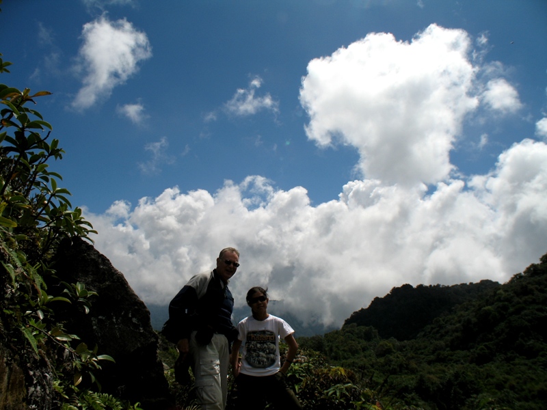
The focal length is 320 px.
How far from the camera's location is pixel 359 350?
7150 cm

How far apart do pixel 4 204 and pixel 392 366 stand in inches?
2898

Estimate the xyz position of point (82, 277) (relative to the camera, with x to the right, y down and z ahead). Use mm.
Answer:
(-2116, 806, 3494)

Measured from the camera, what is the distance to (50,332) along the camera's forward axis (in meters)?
2.38

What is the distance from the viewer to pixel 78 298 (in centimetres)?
296

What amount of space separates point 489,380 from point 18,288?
6467 cm

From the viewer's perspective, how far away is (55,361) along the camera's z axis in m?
2.62

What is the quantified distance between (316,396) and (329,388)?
243 mm

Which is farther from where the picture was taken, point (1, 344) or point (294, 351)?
point (294, 351)

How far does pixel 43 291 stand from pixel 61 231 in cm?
94

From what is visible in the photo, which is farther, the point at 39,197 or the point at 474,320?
the point at 474,320

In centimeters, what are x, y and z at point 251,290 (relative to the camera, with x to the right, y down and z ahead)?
(-28, 106, 391)

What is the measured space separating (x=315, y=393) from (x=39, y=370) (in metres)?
3.93

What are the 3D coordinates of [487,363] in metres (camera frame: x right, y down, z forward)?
(41.10, 30.35, 60.50)

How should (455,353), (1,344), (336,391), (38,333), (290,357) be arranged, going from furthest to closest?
1. (455,353)
2. (336,391)
3. (290,357)
4. (38,333)
5. (1,344)

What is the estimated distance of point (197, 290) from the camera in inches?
132

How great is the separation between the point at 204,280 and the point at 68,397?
4.81 feet

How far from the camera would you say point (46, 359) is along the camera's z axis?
209 centimetres

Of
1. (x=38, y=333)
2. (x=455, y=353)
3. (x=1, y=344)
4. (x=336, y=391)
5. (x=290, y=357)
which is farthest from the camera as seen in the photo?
(x=455, y=353)

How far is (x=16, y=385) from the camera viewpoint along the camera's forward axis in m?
1.75

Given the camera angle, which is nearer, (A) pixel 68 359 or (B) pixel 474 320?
(A) pixel 68 359

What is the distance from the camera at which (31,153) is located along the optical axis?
2.89 metres

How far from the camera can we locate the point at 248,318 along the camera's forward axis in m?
3.92
